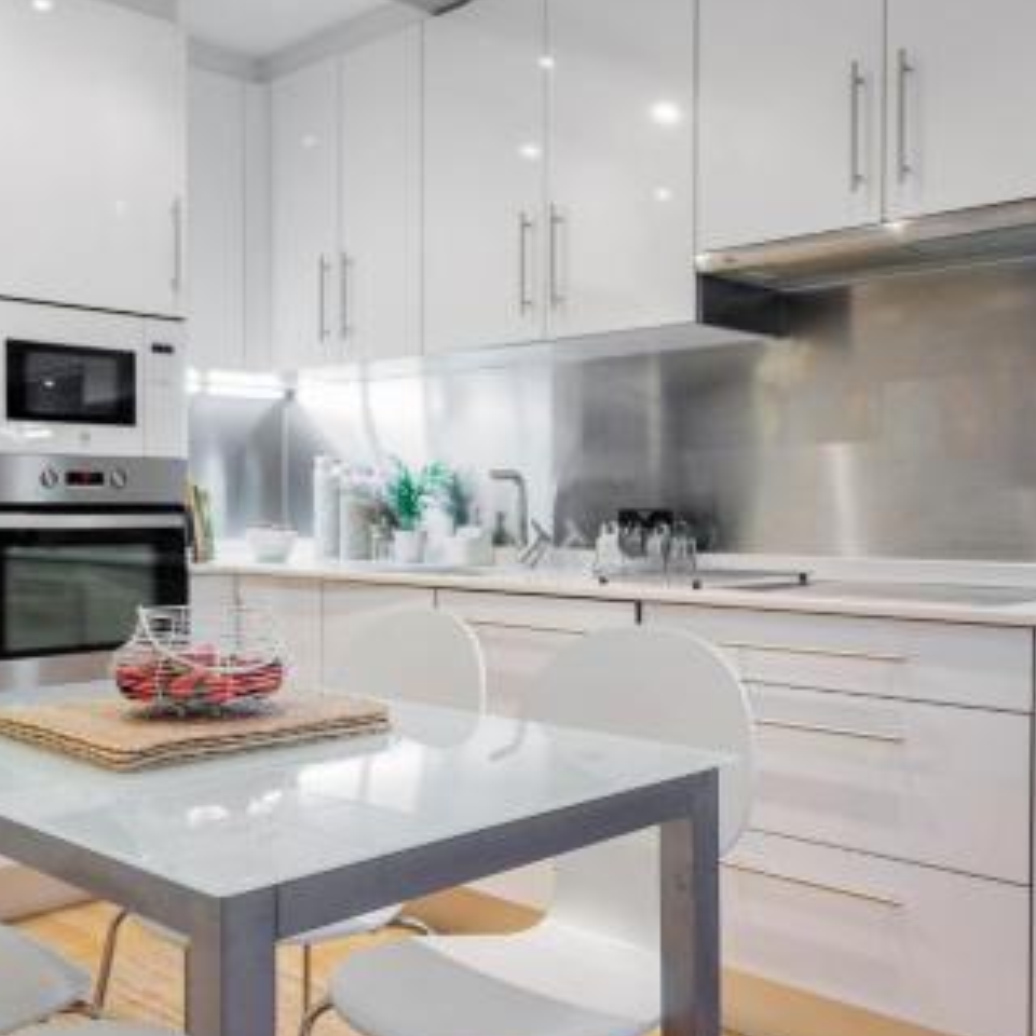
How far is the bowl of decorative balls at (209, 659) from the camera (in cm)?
151.8
